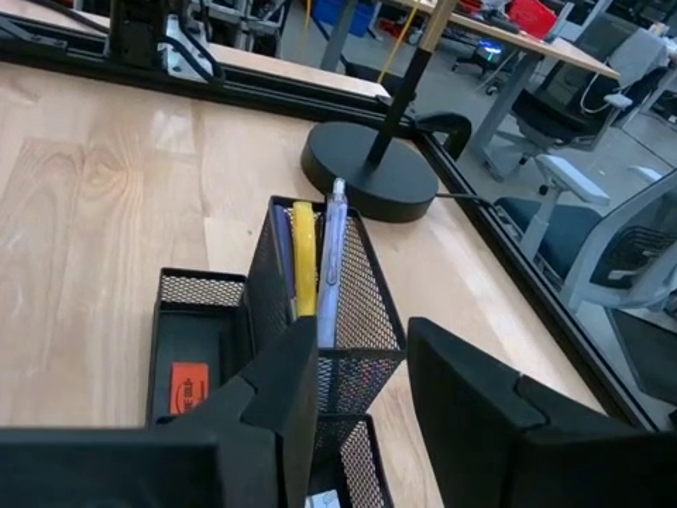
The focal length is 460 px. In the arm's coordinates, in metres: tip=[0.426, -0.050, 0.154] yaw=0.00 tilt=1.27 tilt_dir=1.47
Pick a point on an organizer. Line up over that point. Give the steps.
Organizer: at (358, 366)
Where the gripper would land: below the image
Gap right in the image ≈ 0.029 m
Gap up in the image ≈ 0.048 m
Image right, in the arm's axes = (cos(yaw), sin(yaw)) = (cos(0.00), sin(0.00)) = (1.000, 0.000)
Image up, in the arm's axes = (-sin(yaw), cos(yaw)) = (0.000, 1.000)
Move = gap right × image right + gap up × image up = 0.029 × (1.000, 0.000) + 0.048 × (0.000, 1.000) = (0.029, 0.048) m
Target = tip + move = (0.426, -0.050) + (0.029, 0.048) = (0.455, -0.002) m
Distance to move = √(0.029² + 0.048²) = 0.056 m
Lined up to begin with (within 0.02 m)? 0.056 ≥ 0.02, so no
